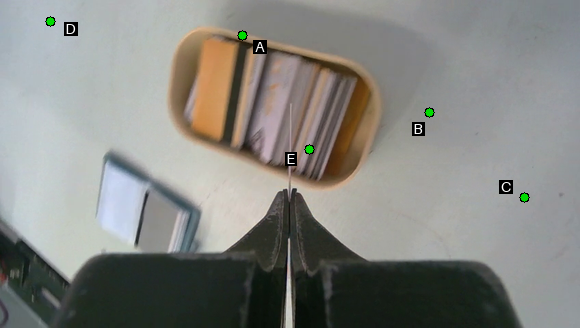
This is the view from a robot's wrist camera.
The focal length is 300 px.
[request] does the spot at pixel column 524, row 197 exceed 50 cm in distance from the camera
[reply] No.
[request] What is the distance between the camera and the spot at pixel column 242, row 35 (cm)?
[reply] 23.7 cm.
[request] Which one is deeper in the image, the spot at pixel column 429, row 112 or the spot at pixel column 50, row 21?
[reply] The spot at pixel column 50, row 21.
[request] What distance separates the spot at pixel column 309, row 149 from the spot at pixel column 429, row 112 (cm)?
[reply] 10.0 cm.
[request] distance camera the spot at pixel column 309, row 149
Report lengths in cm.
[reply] 23.8 cm.
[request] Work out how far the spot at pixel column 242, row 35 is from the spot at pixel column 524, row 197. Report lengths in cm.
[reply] 25.1 cm.
